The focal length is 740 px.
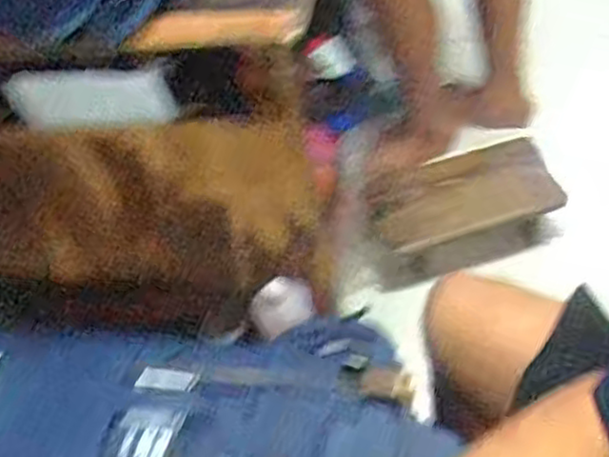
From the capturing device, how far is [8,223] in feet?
3.467

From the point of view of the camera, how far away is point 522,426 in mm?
445

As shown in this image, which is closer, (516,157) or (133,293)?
(133,293)

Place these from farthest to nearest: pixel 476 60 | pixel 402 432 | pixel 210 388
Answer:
pixel 476 60
pixel 210 388
pixel 402 432

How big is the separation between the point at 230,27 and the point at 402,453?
38.1 centimetres

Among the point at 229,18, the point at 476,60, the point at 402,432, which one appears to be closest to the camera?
the point at 229,18

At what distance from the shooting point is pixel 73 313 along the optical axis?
115.0 centimetres

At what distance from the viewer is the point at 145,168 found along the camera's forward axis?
100.4 cm

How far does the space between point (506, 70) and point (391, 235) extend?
0.474 meters

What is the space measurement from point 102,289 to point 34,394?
1.350 ft

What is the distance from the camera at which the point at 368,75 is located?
1.553 metres

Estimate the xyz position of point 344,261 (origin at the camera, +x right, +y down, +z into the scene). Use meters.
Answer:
(0.072, 0.058, 1.318)

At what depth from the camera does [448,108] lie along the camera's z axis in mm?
1569

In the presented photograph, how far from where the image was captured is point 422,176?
1.402m

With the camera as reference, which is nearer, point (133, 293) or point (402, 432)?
point (402, 432)

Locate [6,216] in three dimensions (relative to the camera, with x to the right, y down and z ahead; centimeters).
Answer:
(-42.4, -1.7, 105.3)

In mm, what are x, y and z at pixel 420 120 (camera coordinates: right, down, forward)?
(248, -232, 1594)

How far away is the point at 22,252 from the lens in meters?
1.092

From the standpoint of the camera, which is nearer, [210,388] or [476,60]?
[210,388]

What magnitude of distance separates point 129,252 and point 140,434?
17.58 inches

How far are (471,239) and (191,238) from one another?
0.551m

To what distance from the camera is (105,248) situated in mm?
1104

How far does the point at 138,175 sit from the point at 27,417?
0.385m
